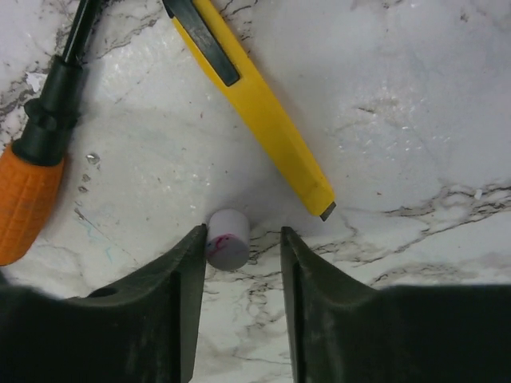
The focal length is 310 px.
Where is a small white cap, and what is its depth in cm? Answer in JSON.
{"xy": [227, 245], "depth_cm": 13.6}
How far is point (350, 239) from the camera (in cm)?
15.2
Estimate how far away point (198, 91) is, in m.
0.12
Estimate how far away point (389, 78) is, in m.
0.11
